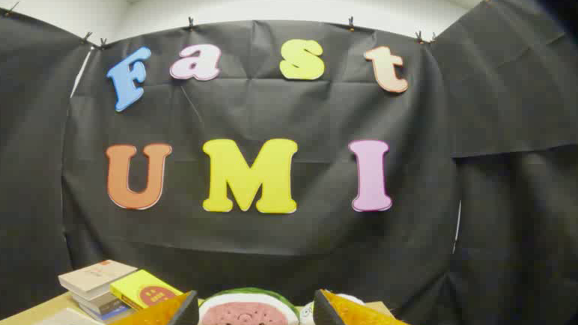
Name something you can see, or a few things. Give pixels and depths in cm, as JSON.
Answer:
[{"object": "watermelon-slice plush", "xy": [249, 311], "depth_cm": 51.1}, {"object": "yellow box", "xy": [146, 289], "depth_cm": 54.2}]

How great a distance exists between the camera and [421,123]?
0.935 metres

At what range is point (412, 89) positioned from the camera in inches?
37.46

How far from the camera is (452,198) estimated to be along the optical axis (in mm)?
877

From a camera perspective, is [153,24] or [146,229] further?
[153,24]

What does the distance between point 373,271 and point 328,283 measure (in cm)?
19.9

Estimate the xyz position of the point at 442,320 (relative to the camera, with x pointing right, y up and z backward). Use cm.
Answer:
(73.3, -77.0, -66.4)

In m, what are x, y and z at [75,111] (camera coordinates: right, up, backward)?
(-1.037, 0.334, -0.817)

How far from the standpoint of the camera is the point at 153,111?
913mm

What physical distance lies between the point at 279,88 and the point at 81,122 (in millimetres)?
962

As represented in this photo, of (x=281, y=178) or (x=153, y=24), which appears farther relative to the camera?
(x=153, y=24)

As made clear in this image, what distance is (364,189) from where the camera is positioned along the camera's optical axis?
88.7 centimetres

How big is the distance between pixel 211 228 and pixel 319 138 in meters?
0.564

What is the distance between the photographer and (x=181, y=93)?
3.050 ft

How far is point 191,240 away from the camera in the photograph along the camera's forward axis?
824 mm

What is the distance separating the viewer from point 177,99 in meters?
0.926

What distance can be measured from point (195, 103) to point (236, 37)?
43.6 centimetres
